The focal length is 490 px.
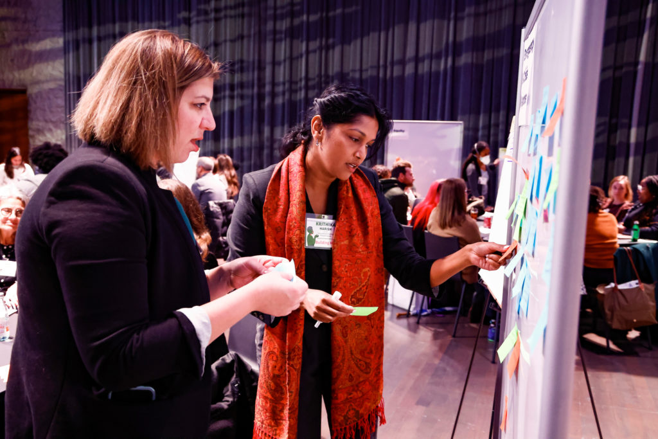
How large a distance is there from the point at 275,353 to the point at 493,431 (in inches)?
29.5

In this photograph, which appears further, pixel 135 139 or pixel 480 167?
pixel 480 167

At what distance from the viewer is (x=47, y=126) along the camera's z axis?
9.93 m

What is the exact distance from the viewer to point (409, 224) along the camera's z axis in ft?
16.7

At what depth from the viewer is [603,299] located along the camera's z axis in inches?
143

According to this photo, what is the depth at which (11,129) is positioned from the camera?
995cm

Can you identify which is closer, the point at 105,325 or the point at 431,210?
the point at 105,325

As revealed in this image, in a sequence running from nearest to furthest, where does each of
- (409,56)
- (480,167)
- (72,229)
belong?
(72,229) → (480,167) → (409,56)

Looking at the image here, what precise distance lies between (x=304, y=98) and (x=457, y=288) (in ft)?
18.0

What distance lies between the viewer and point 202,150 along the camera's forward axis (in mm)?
9859

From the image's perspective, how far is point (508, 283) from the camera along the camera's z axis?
133cm

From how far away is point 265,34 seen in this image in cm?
930

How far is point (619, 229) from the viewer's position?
457 centimetres

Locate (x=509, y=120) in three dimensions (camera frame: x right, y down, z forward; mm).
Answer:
(2774, -1518, 7543)

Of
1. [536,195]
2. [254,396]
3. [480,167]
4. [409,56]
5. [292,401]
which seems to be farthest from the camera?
[409,56]

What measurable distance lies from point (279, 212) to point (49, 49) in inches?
416

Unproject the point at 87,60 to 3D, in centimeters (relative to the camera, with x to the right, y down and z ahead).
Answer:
(-493, -326, 1005)

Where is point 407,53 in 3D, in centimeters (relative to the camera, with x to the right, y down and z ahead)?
(130, -275, 813)

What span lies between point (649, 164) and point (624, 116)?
0.75 meters

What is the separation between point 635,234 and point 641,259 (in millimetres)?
341

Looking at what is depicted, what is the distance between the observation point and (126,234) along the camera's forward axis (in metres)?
0.73

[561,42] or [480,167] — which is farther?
[480,167]

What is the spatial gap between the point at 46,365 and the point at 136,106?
1.44 ft
